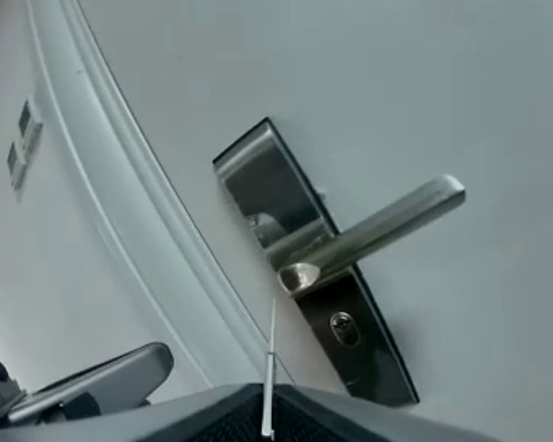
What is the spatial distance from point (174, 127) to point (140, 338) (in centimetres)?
29.5

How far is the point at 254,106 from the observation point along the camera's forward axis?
0.698ft

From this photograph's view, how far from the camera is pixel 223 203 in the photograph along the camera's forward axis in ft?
0.778

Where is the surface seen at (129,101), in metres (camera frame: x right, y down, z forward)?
(-0.171, -0.146, 0.257)

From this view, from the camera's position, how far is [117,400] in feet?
0.311

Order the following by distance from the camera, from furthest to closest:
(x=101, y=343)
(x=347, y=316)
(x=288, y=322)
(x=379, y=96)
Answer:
(x=101, y=343), (x=288, y=322), (x=347, y=316), (x=379, y=96)

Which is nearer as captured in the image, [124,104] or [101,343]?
[124,104]

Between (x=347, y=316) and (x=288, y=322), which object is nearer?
(x=347, y=316)

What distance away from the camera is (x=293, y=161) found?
0.204 m

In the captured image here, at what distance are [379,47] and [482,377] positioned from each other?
1.042 feet

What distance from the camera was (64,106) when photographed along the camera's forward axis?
273 mm

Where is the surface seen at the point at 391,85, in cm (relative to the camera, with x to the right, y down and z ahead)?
(8.8, -10.8, 17.5)

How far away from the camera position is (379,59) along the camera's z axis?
0.174 meters

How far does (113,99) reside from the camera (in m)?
0.261

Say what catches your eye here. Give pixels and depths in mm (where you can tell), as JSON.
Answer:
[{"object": "keyhole", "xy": [345, 327], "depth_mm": 207}, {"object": "key", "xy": [269, 369]}]

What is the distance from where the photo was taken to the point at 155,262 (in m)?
0.261

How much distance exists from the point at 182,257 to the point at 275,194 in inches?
4.99

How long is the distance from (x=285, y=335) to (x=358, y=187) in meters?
0.163
